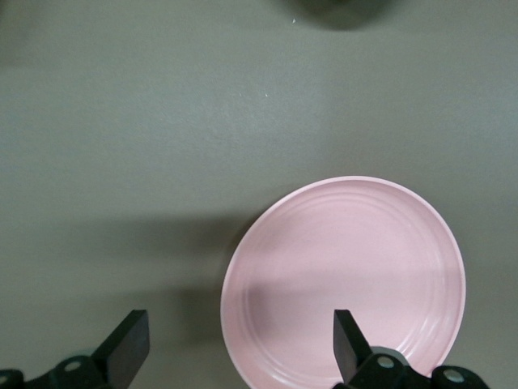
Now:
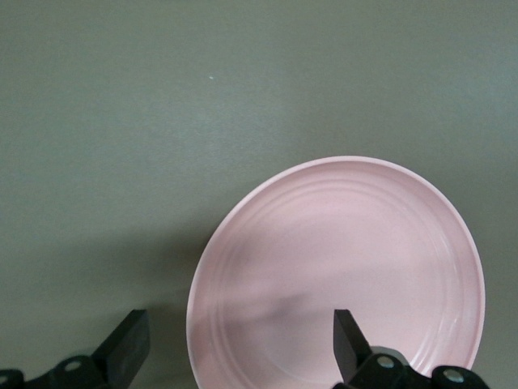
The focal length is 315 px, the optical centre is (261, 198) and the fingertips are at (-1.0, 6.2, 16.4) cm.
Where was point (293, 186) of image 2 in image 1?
[320, 194]
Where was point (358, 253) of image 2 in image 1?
[365, 256]
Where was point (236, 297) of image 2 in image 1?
[261, 276]
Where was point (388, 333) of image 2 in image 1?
[379, 325]
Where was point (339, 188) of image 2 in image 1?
[357, 201]
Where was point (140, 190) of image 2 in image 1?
[197, 179]
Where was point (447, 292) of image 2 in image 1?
[433, 299]
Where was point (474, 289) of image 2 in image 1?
[456, 299]
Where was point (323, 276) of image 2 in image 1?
[333, 270]
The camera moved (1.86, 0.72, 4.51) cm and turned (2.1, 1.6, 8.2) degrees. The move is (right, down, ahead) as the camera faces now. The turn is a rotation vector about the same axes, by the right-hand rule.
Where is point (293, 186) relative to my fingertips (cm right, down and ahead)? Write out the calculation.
Same point in image 1: (320, 194)
Lens distortion: small
Corrected for the turn = (320, 194) rotated by (-2.1, -1.6, -8.2) degrees = (311, 198)
Parallax in x = 311 − 293 = 18 px
Pixels from centre = 311 − 261 = 50 px
Depth = (focal length × move right − pixels from centre × move ahead) ÷ parallax = (315 × 1.86 − 50 × 4.51) ÷ 18 = (585.9 − 225.5) ÷ 18 = 360.4 ÷ 18 = 20.0 cm
Right of the camera = (x − centre x) × depth ÷ focal length = (293 − 261) × 20.0 ÷ 315 = 2.0 cm
Down from the camera = (y − centre y) × depth ÷ focal length = (186 − 198) × 20.0 ÷ 315 = -0.8 cm
Offset = (right, down, depth) − fingertips = (2.0, -0.8, 20.0) − (-1.0, 6.2, 16.4) = (3.0, -7.0, 3.6) cm
If I closed now, would that point be between the fingertips? no
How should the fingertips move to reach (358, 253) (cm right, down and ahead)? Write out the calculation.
Same point in image 1: (365, 256)
Lens distortion: small
Corrected for the turn = (365, 256) rotated by (-2.1, -1.6, -8.2) degrees = (364, 253)
Parallax in x = 364 − 358 = 6 px, too small to triangulate
Depth ≈ 21.7 cm
Right of the camera = (x − centre x) × depth ÷ focal length = (358 − 261) × 21.7 ÷ 315 = 6.7 cm
Down from the camera = (y − centre y) × depth ÷ focal length = (253 − 198) × 21.7 ÷ 315 = 3.8 cm
Offset = (right, down, depth) − fingertips = (6.7, 3.8, 21.7) − (-1.0, 6.2, 16.4) = (7.7, -2.4, 5.3) cm
If I closed now, would that point be between the fingertips? no
